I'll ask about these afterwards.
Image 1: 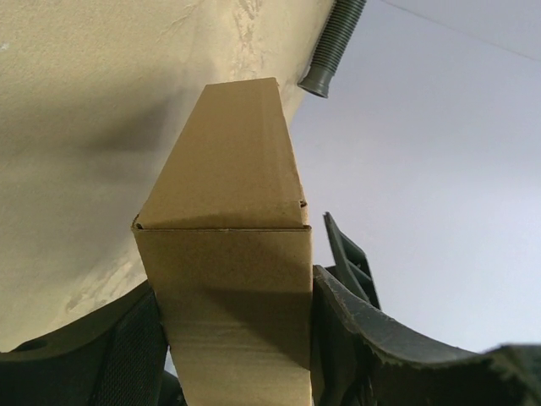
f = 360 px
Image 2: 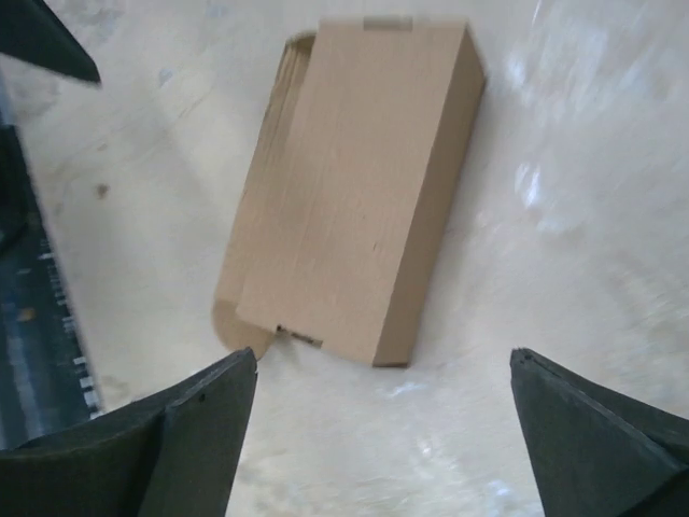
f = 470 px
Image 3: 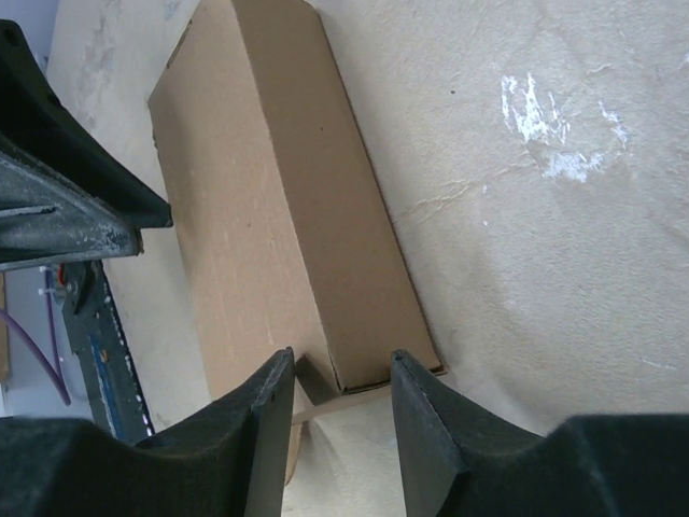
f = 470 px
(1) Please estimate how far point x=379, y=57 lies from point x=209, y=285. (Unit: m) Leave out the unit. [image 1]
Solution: 0.777
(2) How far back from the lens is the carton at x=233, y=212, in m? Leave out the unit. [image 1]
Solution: 0.100
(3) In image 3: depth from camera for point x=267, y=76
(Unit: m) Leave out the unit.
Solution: 0.179
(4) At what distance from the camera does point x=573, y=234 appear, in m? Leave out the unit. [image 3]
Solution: 0.142
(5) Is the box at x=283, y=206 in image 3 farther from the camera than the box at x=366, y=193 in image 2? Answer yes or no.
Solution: No.
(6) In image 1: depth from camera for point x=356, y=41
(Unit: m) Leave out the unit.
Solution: 0.775
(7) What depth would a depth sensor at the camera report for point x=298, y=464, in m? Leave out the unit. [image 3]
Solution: 0.241
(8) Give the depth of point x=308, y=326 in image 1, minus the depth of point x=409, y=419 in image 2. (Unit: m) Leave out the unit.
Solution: -0.147
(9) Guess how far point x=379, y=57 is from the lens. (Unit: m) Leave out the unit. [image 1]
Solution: 0.767
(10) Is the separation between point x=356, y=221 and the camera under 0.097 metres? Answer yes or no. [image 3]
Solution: No.
